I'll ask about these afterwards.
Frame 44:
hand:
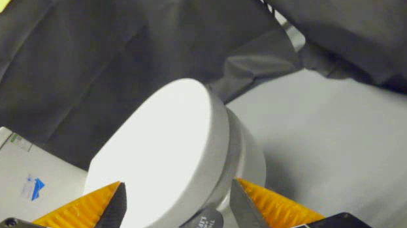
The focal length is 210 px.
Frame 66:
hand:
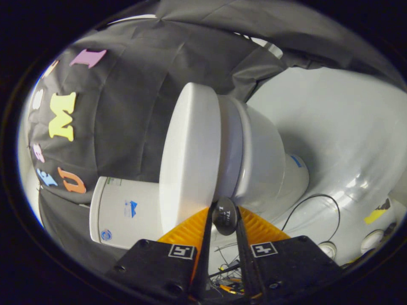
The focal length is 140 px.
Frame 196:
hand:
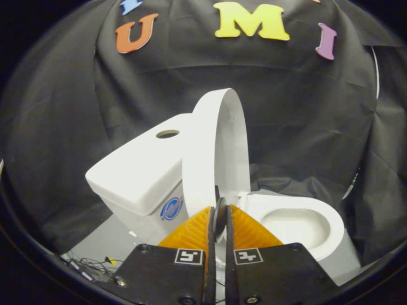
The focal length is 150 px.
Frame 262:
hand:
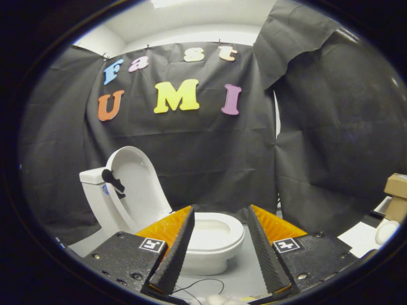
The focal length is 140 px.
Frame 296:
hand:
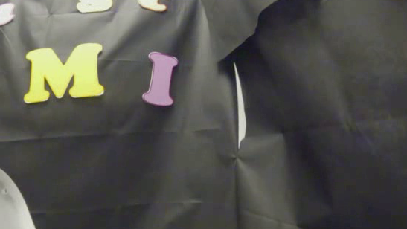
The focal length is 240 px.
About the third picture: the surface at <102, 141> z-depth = 1041 mm
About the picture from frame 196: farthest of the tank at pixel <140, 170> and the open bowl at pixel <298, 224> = The open bowl
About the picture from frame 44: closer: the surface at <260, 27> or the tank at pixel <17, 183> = The tank at pixel <17, 183>
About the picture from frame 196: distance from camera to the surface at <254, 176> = 1148 mm
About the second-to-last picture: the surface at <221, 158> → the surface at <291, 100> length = 790 mm
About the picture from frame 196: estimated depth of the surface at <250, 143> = 1018 mm
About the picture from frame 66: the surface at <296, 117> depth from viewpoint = 427 mm
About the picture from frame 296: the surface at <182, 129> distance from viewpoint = 1194 mm
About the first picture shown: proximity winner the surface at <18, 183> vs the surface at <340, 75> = The surface at <18, 183>
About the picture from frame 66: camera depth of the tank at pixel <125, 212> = 404 mm
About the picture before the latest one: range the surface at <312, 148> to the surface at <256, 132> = 546 mm
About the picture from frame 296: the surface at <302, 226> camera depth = 670 mm
